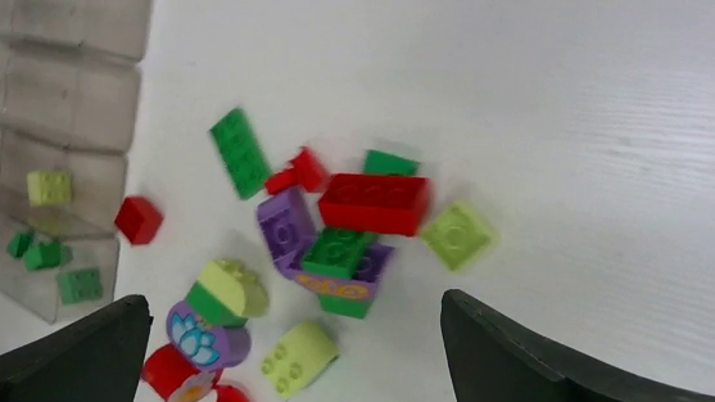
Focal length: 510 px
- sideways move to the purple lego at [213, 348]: left by 0.067 m
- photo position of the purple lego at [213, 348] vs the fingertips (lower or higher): lower
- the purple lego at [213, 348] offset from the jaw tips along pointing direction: 0.098 m
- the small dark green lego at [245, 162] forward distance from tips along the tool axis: 0.205 m
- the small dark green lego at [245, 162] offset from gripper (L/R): left by 0.043 m
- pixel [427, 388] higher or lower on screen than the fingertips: lower
